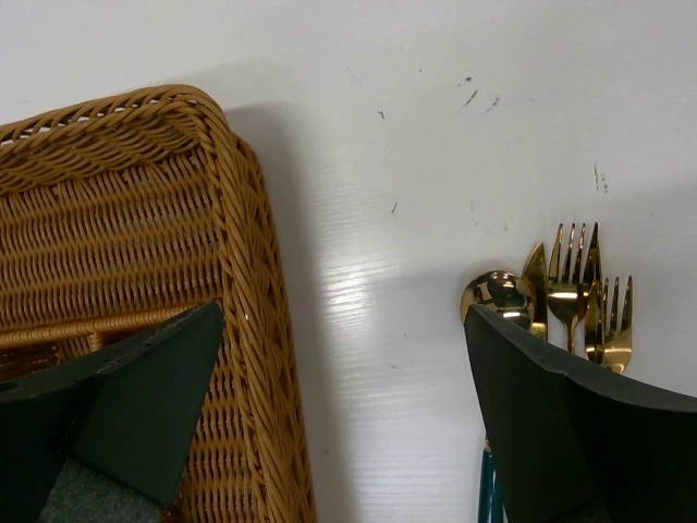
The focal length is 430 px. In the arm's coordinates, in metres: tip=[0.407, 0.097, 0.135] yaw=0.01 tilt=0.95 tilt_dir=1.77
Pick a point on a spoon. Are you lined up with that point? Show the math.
Spoon: pixel (502, 291)
Spot straight below the gripper: (398, 300)
Error right in the picture ≈ 0.059 m
Error up in the picture ≈ 0.006 m
Picture right, in the arm's axes = (cos(yaw), sin(yaw)) = (cos(0.01), sin(0.01)) = (1.000, 0.010)
Picture up, in the arm's axes = (-sin(yaw), cos(yaw)) = (-0.010, 1.000)
Move = error right × picture right + error up × picture up = 0.059 × (1.000, 0.010) + 0.006 × (-0.010, 1.000) = (0.059, 0.007) m
Goal = tip + move = (0.407, 0.097) + (0.059, 0.007) = (0.466, 0.104) m
Distance to move = √(0.059² + 0.007²) = 0.059 m
Lined up (within 0.02 m)? 0.059 ≥ 0.02, so no
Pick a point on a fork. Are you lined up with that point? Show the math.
Fork: pixel (567, 299)
Spot straight below the gripper: (398, 300)
Error right in the picture ≈ 0.095 m
Error up in the picture ≈ 0.002 m
Picture right, in the arm's axes = (cos(yaw), sin(yaw)) = (cos(0.01), sin(0.01)) = (1.000, 0.010)
Picture up, in the arm's axes = (-sin(yaw), cos(yaw)) = (-0.010, 1.000)
Move = error right × picture right + error up × picture up = 0.095 × (1.000, 0.010) + 0.002 × (-0.010, 1.000) = (0.095, 0.003) m
Goal = tip + move = (0.407, 0.097) + (0.095, 0.003) = (0.502, 0.100) m
Distance to move = √(0.095² + 0.003²) = 0.095 m
Lined up (within 0.02 m)? 0.095 ≥ 0.02, so no
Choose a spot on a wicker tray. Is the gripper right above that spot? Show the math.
Wicker tray: pixel (136, 220)
Spot straight below the gripper: (398, 300)
Error right in the picture ≈ -0.183 m
Error up in the picture ≈ 0.055 m
Picture right, in the arm's axes = (cos(yaw), sin(yaw)) = (cos(0.01), sin(0.01)) = (1.000, 0.010)
Picture up, in the arm's axes = (-sin(yaw), cos(yaw)) = (-0.010, 1.000)
Move = error right × picture right + error up × picture up = -0.183 × (1.000, 0.010) + 0.055 × (-0.010, 1.000) = (-0.184, 0.053) m
Goal = tip + move = (0.407, 0.097) + (-0.184, 0.053) = (0.223, 0.150) m
Distance to move = √((-0.184)² + 0.053²) = 0.191 m
Lined up (within 0.02 m)? 0.191 ≥ 0.02, so no
